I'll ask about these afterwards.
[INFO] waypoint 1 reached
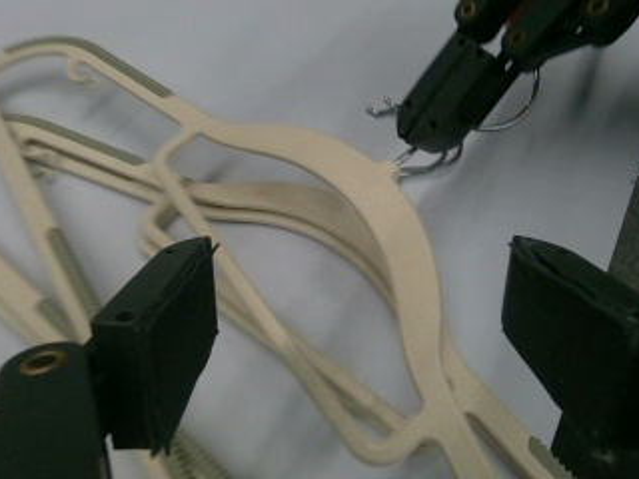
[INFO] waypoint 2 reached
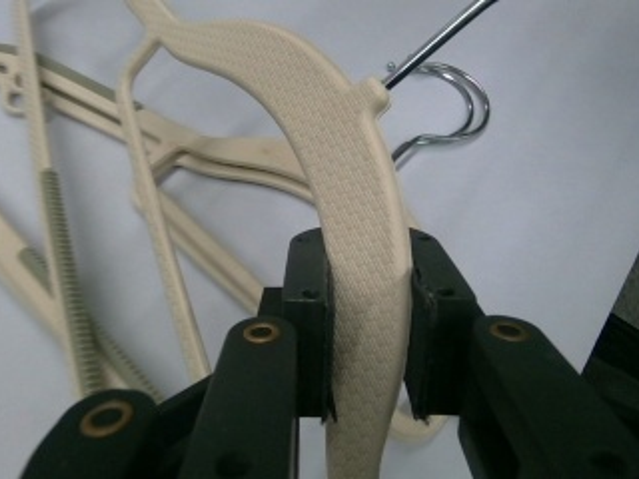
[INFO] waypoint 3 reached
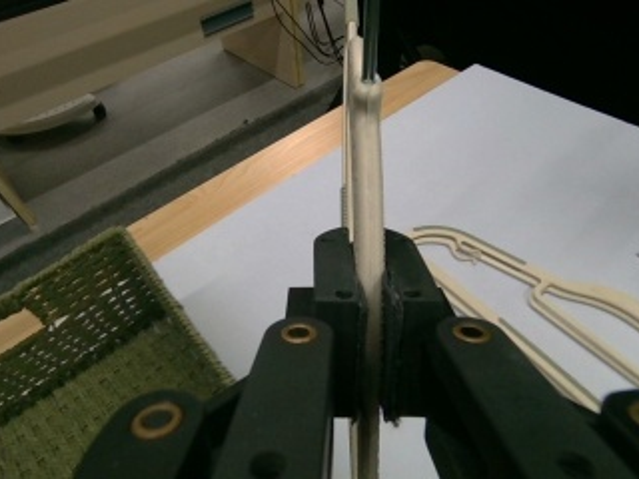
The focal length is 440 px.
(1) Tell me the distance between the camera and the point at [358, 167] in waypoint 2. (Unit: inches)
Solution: Roughly 3in from the viewpoint.
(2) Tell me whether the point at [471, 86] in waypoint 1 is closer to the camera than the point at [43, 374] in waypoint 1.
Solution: no
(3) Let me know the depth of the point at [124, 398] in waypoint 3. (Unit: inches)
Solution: Around 15in.
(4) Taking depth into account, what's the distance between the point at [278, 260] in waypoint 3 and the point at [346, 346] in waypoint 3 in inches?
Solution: They're about 16in apart.
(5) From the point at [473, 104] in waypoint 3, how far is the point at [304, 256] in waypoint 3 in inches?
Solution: Somewhere around 15in.
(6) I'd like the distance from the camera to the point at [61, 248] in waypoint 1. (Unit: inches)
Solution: Around 8in.
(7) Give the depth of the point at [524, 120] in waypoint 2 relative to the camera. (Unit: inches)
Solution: Maybe 8in.
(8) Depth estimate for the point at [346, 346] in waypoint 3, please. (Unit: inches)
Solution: 3in or so.
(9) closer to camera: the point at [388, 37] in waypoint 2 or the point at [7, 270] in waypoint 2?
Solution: Going with the point at [7, 270] in waypoint 2.
